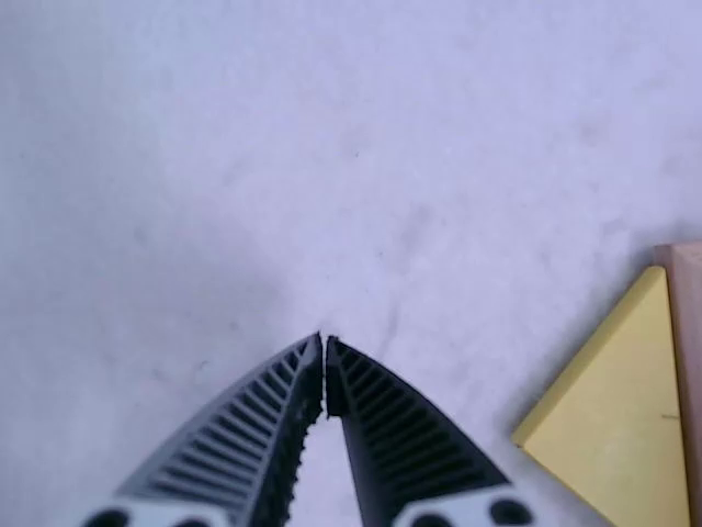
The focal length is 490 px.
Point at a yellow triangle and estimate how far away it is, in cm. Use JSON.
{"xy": [625, 417], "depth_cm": 15.1}
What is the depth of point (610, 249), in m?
0.158
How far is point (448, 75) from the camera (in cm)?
15.9
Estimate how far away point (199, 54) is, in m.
0.158
